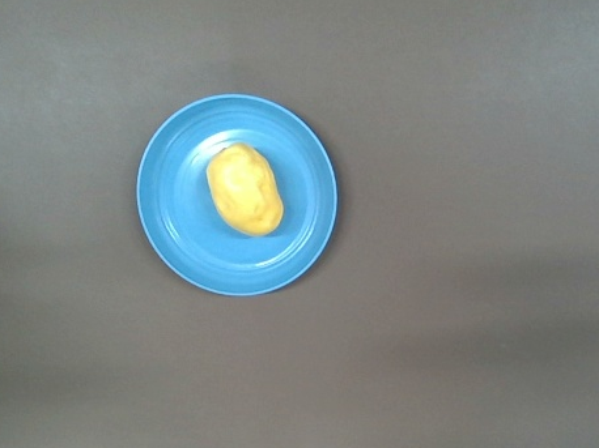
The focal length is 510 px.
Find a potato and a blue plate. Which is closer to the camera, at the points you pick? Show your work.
Potato: pixel (239, 174), depth ≈ 46.6 cm
Blue plate: pixel (219, 259), depth ≈ 53.2 cm
Compare the depths: 46.6 < 53.2
Answer: potato
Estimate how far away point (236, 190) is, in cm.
46.8
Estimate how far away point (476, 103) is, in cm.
50.2
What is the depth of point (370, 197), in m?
0.526
